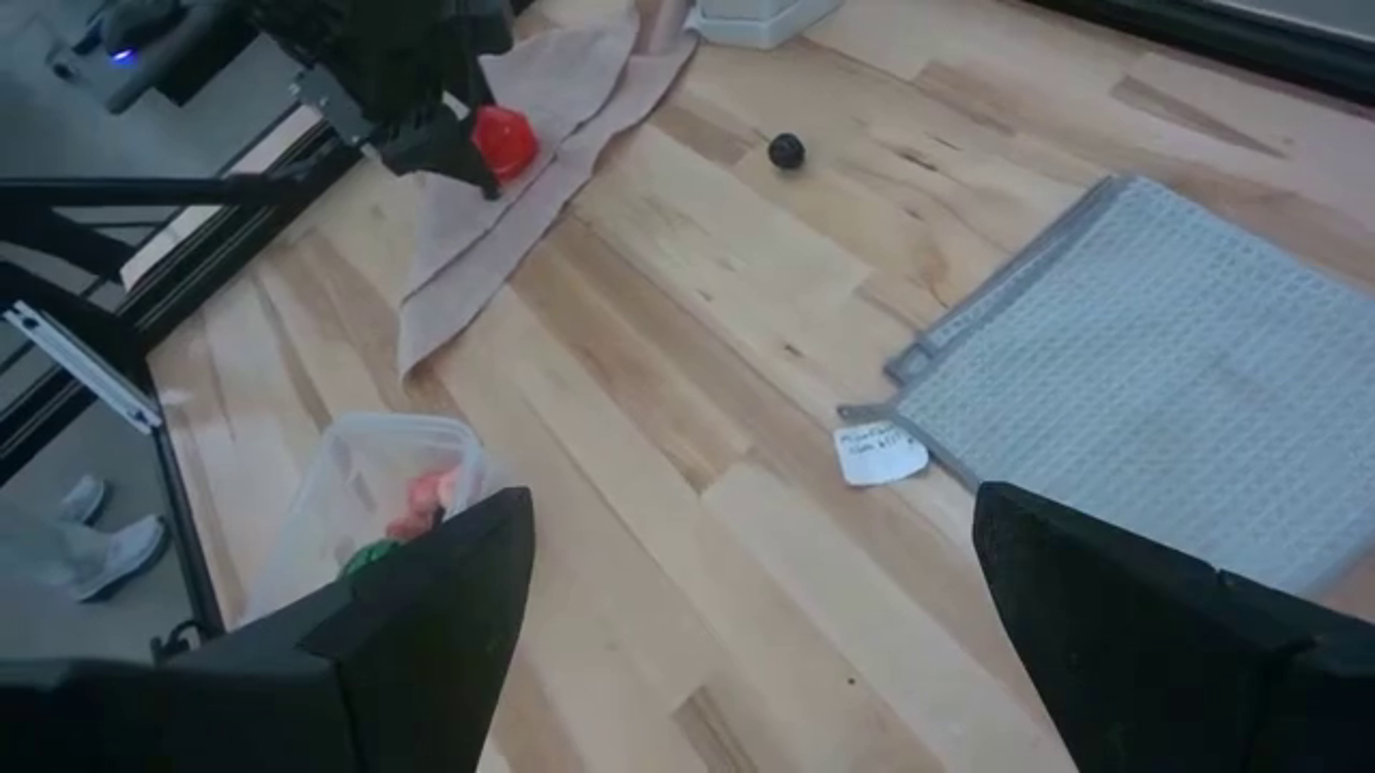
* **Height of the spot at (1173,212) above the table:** 0.018 metres
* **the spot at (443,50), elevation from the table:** 0.133 metres
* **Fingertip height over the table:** 0.274 metres
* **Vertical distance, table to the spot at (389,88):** 0.135 metres
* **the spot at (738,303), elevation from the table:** 0.000 metres
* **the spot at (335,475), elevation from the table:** 0.074 metres
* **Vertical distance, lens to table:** 0.376 metres
